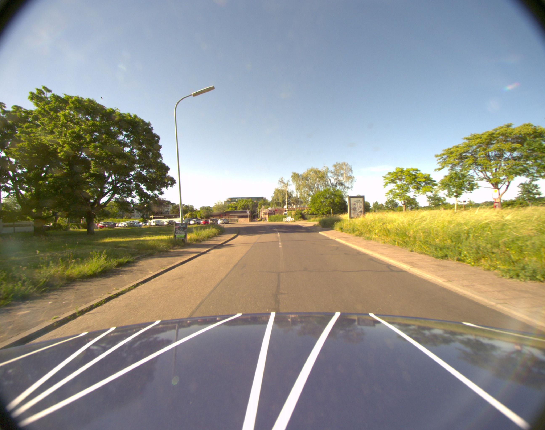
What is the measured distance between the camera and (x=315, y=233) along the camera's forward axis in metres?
16.6

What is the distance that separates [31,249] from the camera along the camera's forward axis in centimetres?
1072

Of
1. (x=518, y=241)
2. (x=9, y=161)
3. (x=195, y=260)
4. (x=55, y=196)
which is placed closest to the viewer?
(x=518, y=241)

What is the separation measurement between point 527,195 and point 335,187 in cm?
5591

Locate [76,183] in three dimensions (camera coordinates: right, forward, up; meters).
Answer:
(-20.08, 19.45, 3.40)

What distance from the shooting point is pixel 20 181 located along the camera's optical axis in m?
22.0

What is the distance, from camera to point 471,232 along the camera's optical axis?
6725mm

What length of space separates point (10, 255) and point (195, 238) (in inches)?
331

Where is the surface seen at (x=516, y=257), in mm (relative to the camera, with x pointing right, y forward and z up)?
(5436, 4287, -894)

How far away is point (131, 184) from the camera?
20180 mm

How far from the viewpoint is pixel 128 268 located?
6.59 m

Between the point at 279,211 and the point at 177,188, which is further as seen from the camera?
the point at 279,211

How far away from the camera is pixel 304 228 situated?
22.4 m

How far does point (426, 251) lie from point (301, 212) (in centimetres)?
3916

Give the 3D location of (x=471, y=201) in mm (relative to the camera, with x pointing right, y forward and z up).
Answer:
(65995, 63789, 5337)

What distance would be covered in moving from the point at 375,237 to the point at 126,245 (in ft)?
47.5

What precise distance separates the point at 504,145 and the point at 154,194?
3933cm

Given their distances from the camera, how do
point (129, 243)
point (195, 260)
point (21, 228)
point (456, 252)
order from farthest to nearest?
point (21, 228) > point (129, 243) > point (195, 260) > point (456, 252)

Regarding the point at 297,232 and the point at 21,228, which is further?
the point at 21,228

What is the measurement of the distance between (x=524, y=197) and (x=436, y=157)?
54559 millimetres

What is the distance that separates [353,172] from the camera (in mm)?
44317

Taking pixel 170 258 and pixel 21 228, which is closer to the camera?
pixel 170 258

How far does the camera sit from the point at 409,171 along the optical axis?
38596 mm
